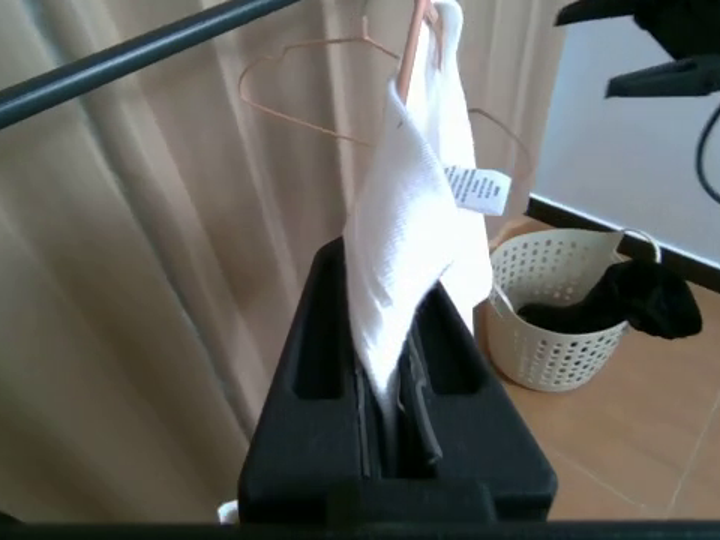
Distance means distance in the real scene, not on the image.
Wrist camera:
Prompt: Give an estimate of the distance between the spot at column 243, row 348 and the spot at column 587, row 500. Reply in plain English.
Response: From the spot at column 243, row 348 to the spot at column 587, row 500 it is 92.2 cm.

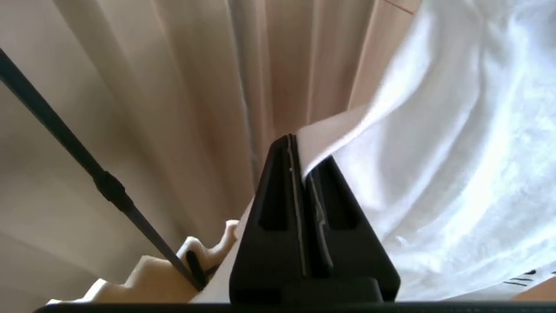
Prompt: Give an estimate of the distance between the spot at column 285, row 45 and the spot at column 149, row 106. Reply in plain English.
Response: From the spot at column 285, row 45 to the spot at column 149, row 106 it is 35.8 cm.

